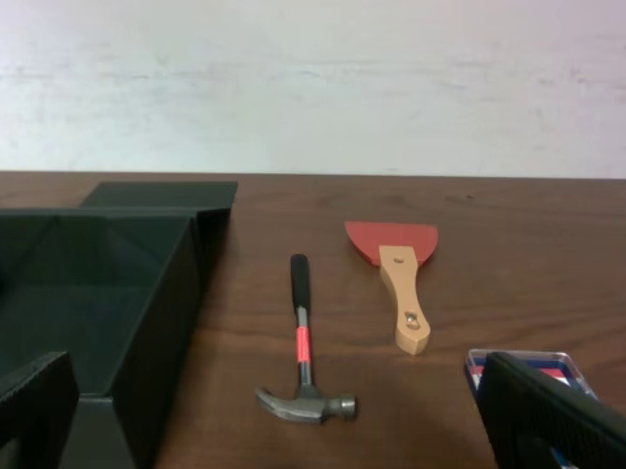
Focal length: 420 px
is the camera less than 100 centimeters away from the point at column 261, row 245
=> yes
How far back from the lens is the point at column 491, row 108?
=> 56.3 centimeters
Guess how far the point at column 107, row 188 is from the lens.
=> 54.9 centimeters
